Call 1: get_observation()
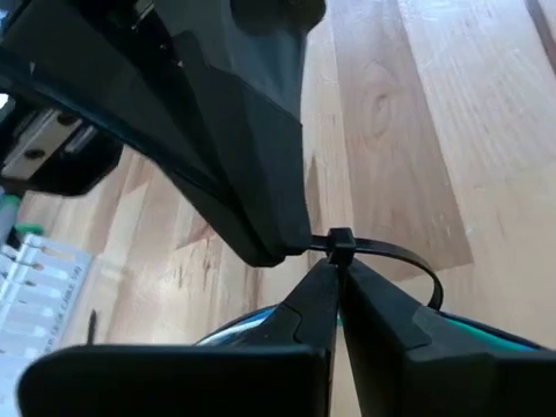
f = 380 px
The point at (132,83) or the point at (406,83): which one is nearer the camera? point at (132,83)
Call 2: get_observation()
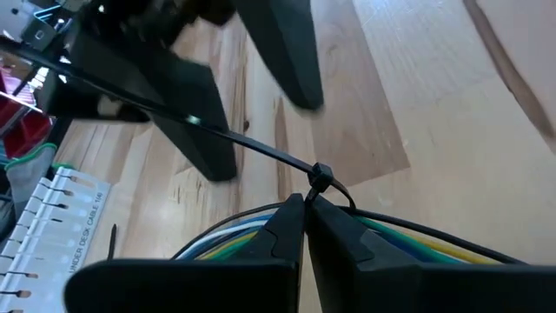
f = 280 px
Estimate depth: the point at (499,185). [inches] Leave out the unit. 3.9
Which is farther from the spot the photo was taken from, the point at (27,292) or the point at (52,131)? point at (52,131)
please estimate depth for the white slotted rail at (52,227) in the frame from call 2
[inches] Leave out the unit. 9.8
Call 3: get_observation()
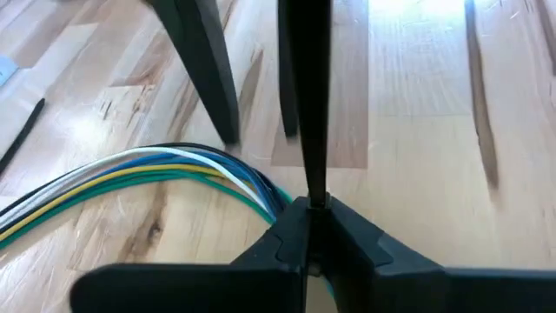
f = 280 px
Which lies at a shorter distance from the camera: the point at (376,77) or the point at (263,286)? point at (263,286)
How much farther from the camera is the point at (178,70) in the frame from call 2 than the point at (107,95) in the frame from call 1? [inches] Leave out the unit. 1.1
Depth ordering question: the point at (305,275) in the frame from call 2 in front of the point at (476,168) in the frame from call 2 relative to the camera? no
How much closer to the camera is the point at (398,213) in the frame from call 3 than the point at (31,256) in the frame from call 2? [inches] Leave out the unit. 4.7
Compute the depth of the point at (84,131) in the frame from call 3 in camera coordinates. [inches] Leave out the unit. 7.0
